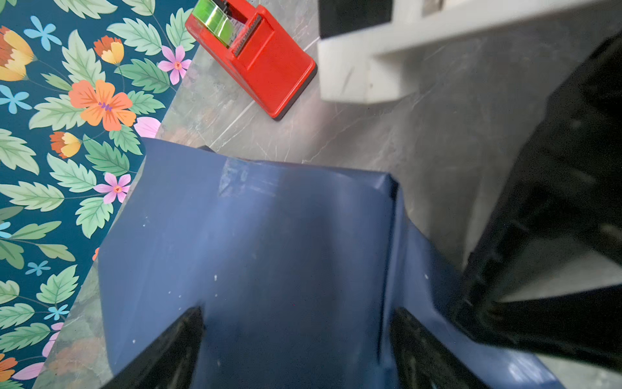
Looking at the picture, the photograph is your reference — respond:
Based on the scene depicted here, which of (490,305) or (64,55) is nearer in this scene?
(490,305)

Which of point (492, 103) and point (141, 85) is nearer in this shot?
point (492, 103)

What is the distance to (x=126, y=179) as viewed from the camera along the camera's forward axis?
1.384ft

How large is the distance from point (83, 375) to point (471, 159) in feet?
1.69

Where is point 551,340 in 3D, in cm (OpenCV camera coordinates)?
(8.0, 4.2, 6.8)

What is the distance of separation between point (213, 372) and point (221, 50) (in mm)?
225

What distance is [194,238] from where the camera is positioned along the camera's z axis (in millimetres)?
108

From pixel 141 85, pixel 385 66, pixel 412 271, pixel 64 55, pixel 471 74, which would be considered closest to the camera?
pixel 385 66

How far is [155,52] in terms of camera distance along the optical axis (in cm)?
38.2

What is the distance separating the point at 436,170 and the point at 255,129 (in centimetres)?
17.5

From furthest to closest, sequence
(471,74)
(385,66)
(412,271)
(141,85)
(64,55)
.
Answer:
1. (141,85)
2. (64,55)
3. (471,74)
4. (412,271)
5. (385,66)

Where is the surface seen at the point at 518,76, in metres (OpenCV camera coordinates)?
(0.120, -0.062, 0.119)

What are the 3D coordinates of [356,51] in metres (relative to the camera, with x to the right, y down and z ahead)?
(0.018, -0.043, 0.069)

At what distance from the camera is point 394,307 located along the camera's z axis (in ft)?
0.30

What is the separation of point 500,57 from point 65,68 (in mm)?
516

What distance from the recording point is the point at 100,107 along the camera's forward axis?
0.36m

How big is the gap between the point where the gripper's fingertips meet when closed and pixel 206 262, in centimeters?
4.7

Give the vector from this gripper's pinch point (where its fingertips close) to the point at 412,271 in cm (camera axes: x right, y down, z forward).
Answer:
(5.8, -1.6, 1.6)

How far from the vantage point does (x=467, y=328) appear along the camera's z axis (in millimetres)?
90

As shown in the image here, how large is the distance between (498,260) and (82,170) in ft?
1.77

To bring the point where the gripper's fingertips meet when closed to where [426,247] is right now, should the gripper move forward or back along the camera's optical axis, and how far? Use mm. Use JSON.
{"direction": "forward", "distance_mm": 22}

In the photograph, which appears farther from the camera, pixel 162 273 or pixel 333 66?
pixel 162 273

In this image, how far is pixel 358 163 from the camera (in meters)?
0.16

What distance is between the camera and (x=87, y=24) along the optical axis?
0.32 m

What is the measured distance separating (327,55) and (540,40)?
13.1 cm

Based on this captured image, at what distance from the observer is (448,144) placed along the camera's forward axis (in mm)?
129

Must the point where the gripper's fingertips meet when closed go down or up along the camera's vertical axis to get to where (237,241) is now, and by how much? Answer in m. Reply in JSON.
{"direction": "up", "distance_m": 0.034}
